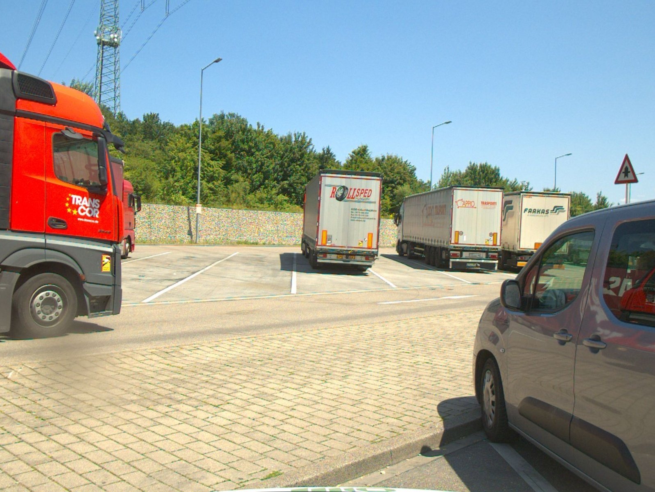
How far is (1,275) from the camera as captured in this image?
9.59 meters

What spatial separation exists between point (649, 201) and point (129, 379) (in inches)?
192

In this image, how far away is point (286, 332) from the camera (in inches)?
375

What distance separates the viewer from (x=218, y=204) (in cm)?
5171

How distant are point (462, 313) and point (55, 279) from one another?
7384mm

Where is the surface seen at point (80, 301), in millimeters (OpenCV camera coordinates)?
(-3754, 810, 9959)

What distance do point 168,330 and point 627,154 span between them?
12.6 m

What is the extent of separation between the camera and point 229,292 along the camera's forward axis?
1812 cm

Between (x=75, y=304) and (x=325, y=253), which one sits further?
(x=325, y=253)

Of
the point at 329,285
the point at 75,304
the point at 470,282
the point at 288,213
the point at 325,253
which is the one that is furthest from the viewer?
the point at 288,213

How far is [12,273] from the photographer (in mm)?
10136

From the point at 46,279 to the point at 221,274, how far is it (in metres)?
14.2

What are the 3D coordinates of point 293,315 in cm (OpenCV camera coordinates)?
(-68, 131, 1323)

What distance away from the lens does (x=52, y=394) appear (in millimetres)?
5619

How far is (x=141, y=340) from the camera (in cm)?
937

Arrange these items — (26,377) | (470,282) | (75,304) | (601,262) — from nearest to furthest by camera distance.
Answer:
(601,262) → (26,377) → (75,304) → (470,282)

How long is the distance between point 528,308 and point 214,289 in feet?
49.5

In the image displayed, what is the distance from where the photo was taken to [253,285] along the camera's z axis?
20.8 metres

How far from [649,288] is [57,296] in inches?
337

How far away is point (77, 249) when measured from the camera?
9771mm

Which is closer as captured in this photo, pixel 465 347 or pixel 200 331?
pixel 465 347

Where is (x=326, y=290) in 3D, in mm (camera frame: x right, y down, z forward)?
(-22, 1285, 20008)
